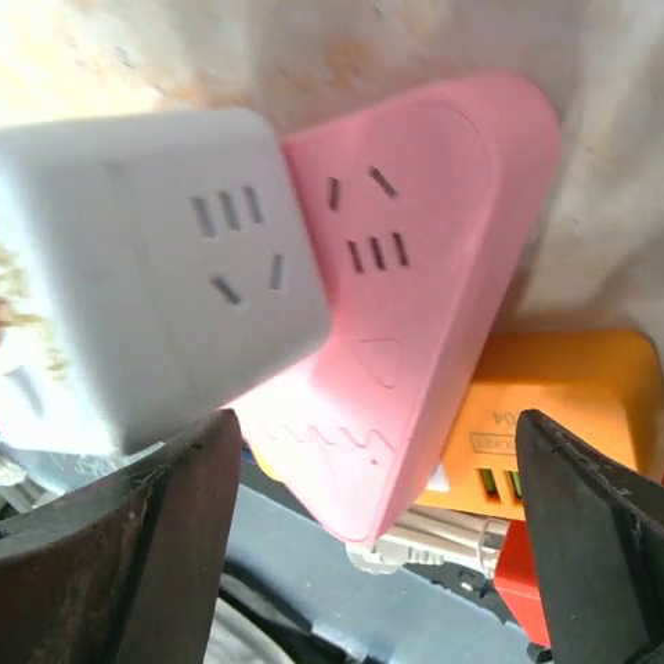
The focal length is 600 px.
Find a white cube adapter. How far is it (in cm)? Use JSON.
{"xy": [104, 234], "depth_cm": 9.8}
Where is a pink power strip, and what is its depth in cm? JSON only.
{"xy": [422, 173], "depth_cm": 11.4}
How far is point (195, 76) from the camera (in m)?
0.16
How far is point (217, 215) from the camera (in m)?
0.12
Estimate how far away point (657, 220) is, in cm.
14.0
